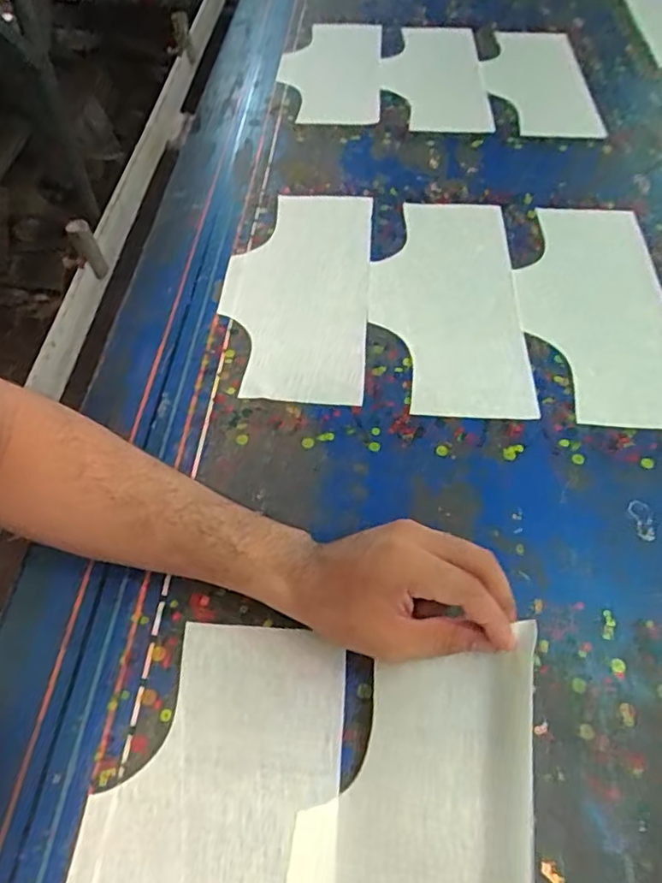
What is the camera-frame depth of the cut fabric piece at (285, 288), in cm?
63.3
